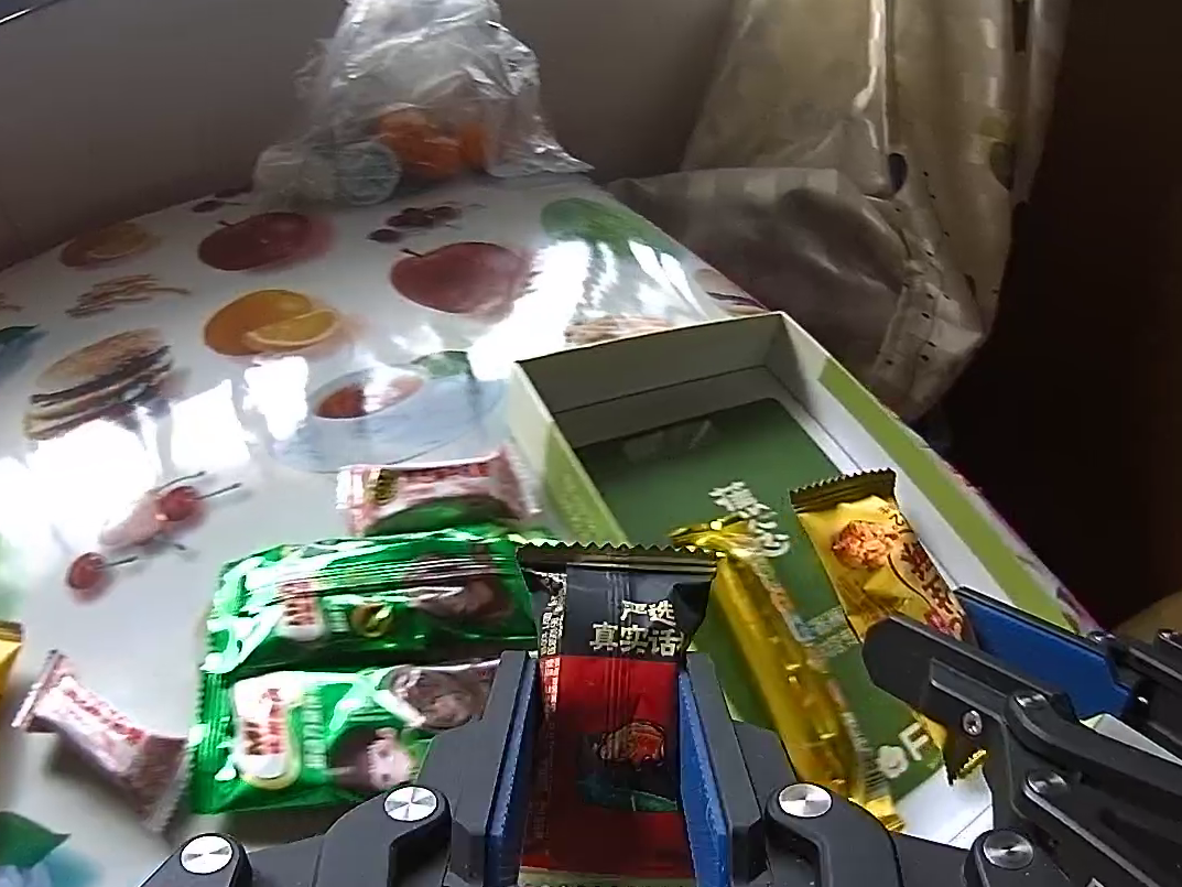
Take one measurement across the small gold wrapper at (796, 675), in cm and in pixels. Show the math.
Real size ≈ 2.2 cm
Edge pixels: (759, 695), (819, 663)
Apparent size = sqrt((819 - 759)^2 + (695 - 663)^2) = 68 px
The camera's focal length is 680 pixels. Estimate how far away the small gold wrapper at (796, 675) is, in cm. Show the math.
Depth = focal length * real size / apparent size = 680 * 2.2 / 68 = 22.0 cm
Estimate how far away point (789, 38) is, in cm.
58.3
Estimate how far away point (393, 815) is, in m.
0.076
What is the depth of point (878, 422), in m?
0.289
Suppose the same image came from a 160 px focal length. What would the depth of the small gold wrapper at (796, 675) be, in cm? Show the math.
Depth = focal length * real size / apparent size = 160 * 2.2 / 68 = 5.2 cm
